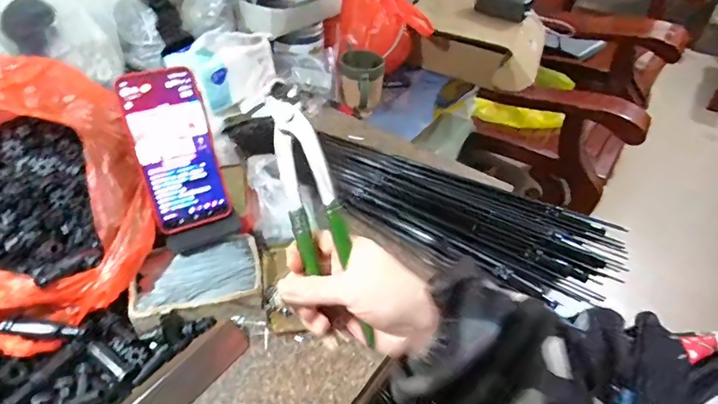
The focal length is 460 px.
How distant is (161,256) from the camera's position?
1.612 feet

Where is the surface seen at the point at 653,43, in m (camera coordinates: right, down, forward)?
(0.990, -0.530, 1.528)

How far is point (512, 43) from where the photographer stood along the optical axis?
1.114 meters

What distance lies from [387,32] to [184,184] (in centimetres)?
56.7

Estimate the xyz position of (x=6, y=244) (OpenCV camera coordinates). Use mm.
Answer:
(-324, 39, 418)

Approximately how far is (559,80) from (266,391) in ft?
5.325

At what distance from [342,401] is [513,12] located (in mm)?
1095

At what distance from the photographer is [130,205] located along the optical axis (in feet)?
1.512

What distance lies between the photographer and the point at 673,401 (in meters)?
0.284

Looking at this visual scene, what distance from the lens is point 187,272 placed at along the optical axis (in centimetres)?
48.6

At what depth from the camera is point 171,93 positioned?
1.529 ft

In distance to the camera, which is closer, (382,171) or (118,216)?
(118,216)

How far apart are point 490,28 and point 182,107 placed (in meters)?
0.844

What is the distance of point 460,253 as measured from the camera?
55.5 centimetres

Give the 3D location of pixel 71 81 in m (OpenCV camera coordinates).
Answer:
(-0.298, -0.125, 0.473)

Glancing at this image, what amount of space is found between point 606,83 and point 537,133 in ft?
2.315

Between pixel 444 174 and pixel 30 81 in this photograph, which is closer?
pixel 30 81

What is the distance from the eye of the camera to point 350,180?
2.070 feet

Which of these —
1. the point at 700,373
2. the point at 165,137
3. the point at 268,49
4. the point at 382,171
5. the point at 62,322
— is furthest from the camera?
the point at 268,49

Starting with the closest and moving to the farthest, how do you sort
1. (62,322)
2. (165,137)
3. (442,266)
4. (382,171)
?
(62,322) < (165,137) < (442,266) < (382,171)

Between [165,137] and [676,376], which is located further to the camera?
[165,137]

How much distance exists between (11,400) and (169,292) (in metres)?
0.148

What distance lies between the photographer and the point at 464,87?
3.518 feet
